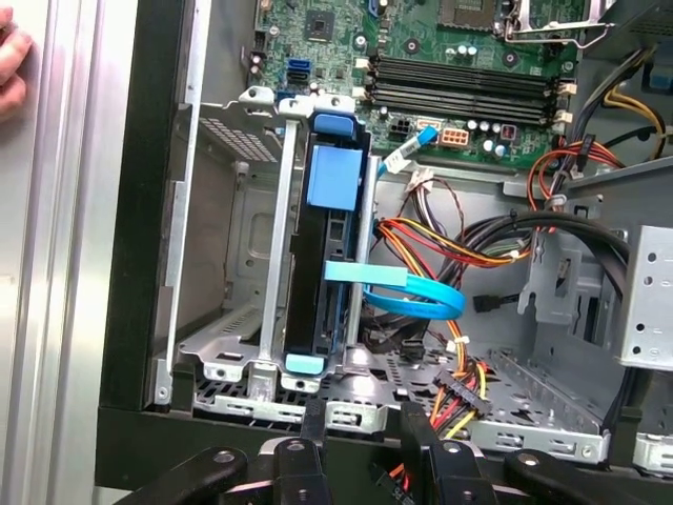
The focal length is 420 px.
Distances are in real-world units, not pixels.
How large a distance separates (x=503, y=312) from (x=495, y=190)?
9.9cm

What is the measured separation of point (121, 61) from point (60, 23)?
58mm

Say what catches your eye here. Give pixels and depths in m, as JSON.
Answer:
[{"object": "disk", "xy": [323, 263], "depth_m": 0.188}]

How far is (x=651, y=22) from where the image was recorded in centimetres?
27.0

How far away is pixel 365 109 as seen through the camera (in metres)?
0.318

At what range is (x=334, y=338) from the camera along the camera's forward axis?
0.193 m

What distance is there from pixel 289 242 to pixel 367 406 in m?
0.080

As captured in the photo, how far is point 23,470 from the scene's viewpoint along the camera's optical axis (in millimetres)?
356

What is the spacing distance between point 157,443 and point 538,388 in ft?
0.677

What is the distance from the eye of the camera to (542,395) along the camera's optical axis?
0.236 m

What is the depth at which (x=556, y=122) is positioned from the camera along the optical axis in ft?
0.999

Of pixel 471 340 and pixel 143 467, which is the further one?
pixel 471 340

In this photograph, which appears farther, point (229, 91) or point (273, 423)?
point (229, 91)

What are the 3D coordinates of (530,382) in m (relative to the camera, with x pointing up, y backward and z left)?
(-0.076, -0.254, -0.119)

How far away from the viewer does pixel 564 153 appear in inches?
11.36

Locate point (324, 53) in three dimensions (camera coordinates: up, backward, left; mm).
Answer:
(158, -318, 9)

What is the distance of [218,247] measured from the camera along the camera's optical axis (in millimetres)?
304

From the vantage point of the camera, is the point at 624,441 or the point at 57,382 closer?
the point at 624,441
